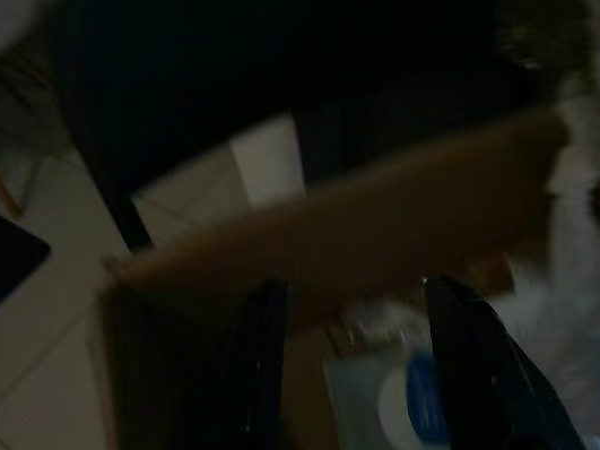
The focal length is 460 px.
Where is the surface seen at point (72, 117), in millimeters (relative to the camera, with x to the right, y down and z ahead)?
(-159, -76, 333)

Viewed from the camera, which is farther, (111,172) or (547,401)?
(111,172)

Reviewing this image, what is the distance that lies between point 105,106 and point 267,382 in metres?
0.311

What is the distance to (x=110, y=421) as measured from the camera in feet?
0.712

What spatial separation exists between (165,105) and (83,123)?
0.059 m

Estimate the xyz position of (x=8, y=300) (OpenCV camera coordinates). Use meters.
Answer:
(-0.610, 0.158, 0.997)

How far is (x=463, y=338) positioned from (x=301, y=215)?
0.223m

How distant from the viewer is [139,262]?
28.2cm

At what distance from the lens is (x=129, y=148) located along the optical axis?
354mm

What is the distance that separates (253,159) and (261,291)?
699 mm

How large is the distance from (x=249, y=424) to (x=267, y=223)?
0.757 ft

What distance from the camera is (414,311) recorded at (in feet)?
1.247

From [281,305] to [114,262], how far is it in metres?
0.215

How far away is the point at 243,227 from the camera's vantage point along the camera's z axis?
0.291 metres

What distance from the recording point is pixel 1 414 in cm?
85.6

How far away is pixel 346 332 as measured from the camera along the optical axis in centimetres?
39.3

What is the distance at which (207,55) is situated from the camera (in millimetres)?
355

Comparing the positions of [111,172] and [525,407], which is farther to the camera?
[111,172]

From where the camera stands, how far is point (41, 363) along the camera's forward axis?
0.898 metres

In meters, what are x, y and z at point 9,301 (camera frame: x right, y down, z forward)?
(-0.606, 0.160, 0.994)

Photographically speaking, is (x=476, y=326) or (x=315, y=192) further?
(x=315, y=192)
